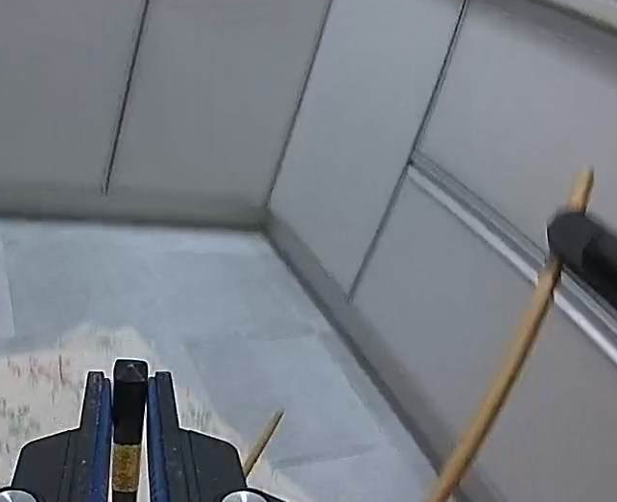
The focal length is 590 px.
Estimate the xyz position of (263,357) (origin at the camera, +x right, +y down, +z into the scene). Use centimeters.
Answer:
(-7.9, 19.5, 107.8)

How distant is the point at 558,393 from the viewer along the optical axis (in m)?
0.78

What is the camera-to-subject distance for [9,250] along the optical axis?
1056 millimetres

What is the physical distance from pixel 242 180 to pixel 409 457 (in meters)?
0.74

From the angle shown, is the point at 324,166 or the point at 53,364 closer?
the point at 53,364

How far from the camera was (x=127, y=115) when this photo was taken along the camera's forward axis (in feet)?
3.74

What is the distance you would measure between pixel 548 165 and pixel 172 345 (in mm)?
688

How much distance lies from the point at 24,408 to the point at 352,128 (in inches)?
35.33

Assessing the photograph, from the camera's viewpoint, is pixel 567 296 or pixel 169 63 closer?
pixel 567 296

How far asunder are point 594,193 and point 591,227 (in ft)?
2.08

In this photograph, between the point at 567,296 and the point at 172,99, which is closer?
the point at 567,296

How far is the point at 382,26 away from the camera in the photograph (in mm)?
1094

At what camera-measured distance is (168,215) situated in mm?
1337

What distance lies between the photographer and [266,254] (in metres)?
1.42

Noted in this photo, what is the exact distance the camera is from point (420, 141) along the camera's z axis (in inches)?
40.24

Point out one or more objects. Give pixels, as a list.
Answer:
- dark chopstick [127,445]
- bamboo stick [501,400]

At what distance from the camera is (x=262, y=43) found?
3.938ft

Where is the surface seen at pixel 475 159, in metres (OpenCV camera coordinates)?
(0.275, -0.141, 0.924)
